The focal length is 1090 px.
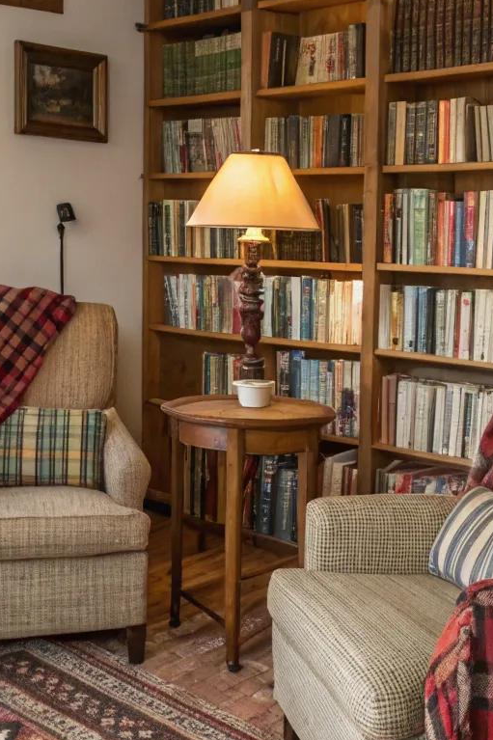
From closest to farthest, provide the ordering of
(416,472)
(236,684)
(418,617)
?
(418,617) < (236,684) < (416,472)

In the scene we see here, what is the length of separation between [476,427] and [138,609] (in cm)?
119

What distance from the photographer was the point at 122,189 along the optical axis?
14.4ft

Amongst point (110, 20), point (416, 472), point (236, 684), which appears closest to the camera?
point (236, 684)

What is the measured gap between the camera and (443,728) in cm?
179

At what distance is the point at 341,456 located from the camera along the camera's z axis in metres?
3.74

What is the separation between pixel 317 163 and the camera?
382 cm

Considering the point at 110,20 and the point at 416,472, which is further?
the point at 110,20

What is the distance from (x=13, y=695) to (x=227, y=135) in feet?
7.35

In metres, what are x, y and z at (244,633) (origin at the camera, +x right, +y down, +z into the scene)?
(-0.01, 0.78, 3.24)

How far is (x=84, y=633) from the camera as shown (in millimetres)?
3191

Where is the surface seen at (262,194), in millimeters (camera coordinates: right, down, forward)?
(46, -498, 3084)

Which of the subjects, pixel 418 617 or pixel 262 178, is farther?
pixel 262 178

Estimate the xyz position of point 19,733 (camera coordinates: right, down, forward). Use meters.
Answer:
(-0.53, 0.85, 2.55)

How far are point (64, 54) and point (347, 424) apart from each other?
175 cm

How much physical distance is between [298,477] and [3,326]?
1.04 m

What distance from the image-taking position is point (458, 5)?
3339 millimetres

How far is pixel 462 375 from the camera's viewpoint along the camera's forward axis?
3674mm

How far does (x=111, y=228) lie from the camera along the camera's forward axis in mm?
4359

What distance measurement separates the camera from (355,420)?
374 cm

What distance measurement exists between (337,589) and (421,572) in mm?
278

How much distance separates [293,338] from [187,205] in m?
0.76

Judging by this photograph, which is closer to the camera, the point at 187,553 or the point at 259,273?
the point at 259,273
